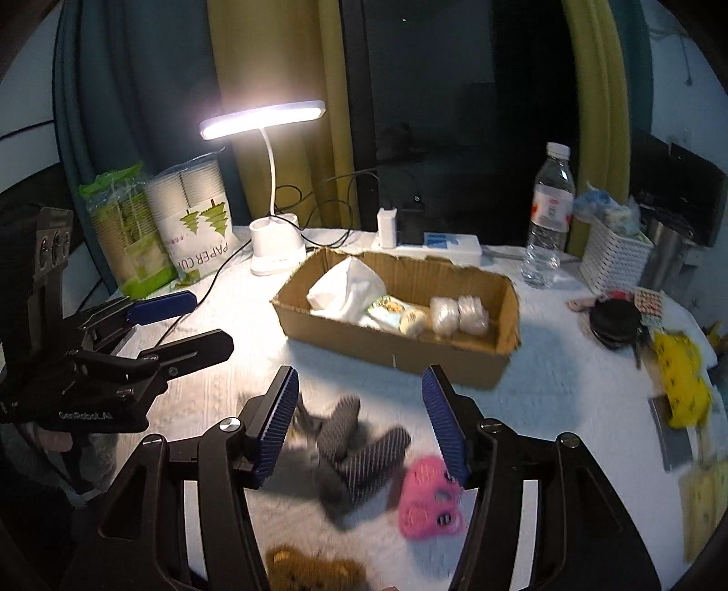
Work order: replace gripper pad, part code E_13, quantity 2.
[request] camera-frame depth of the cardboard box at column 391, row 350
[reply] approx. 0.270 m
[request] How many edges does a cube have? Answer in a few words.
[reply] It has twelve edges.
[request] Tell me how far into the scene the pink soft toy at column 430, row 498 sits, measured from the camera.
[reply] approx. 0.159 m
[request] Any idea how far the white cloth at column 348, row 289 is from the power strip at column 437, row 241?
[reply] approx. 0.226 m
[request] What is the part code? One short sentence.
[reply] The part code is E_13.
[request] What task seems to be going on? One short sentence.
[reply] Grippers seem to be picking up items on a table, perhaps to put them in the box.
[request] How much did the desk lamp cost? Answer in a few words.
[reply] Can't tell from the photo.
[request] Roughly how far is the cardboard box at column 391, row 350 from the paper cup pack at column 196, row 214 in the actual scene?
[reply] approx. 0.398 m
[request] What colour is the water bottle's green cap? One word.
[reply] White
